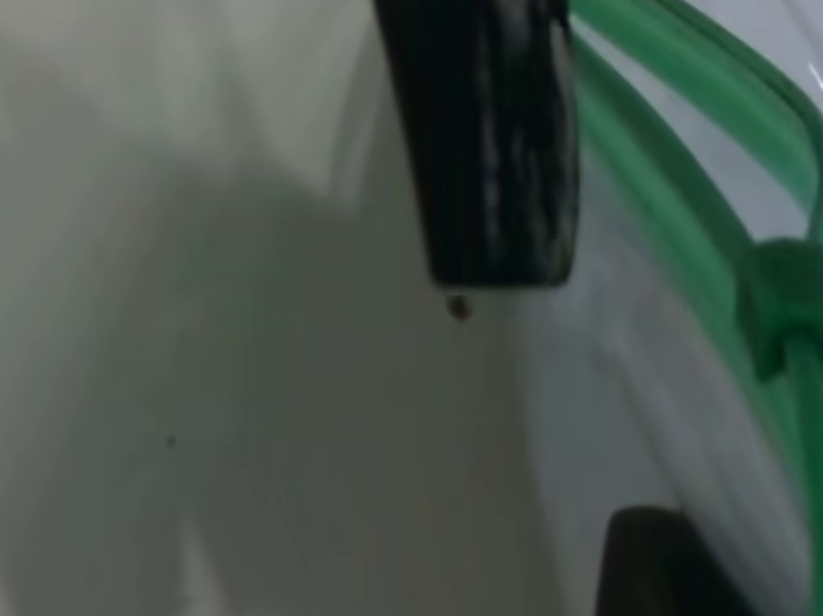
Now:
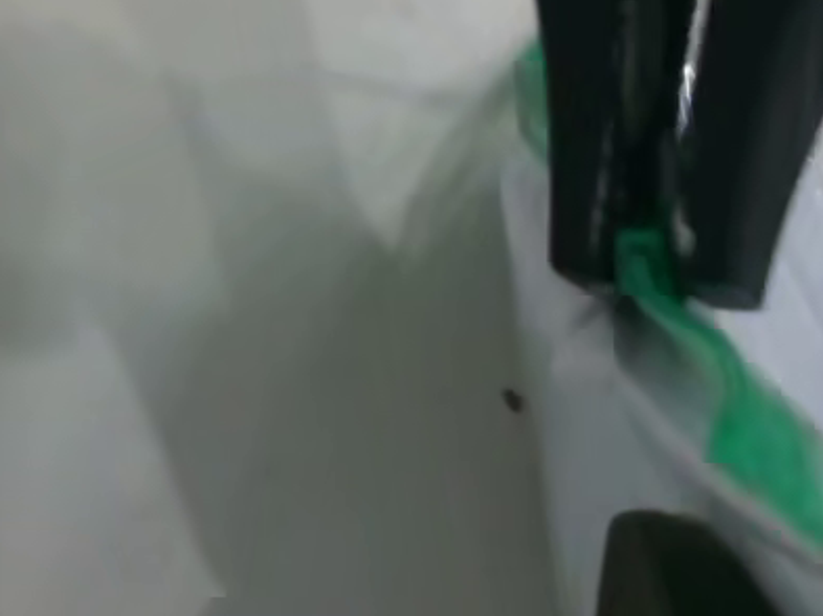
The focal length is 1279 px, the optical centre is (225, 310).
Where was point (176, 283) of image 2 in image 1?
[46, 229]
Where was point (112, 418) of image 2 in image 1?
out of view
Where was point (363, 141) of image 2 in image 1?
[254, 12]
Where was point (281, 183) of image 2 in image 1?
[161, 81]
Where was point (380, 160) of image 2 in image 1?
[276, 32]
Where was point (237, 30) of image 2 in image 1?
out of view
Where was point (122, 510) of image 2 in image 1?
[0, 524]
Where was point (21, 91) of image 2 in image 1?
out of view
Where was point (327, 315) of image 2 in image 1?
[229, 235]
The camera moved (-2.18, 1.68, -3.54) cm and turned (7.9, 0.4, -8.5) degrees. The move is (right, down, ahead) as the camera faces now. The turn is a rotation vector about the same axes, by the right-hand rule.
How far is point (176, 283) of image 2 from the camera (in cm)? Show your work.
Match in image 1: (46, 229)
Lens distortion: small
Corrected for the turn = (46, 229) rotated by (-7.9, -0.4, 8.5) degrees = (38, 379)
Disparity in x = 38 − 176 = -138 px
Pixels from centre = 38 − 225 = -187 px
Depth = (focal length × move right − pixels from centre × move ahead) ÷ disparity = (1279 × (-2.18) − (-187) × (-3.54)) ÷ (-138) = (-2788.22 − 661.98) ÷ (-138) = -3450.2 ÷ (-138) = 25.0 cm
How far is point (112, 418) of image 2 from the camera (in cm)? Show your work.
Match in image 1: out of view, so can't triangulate
Depth ≈ 22.5 cm
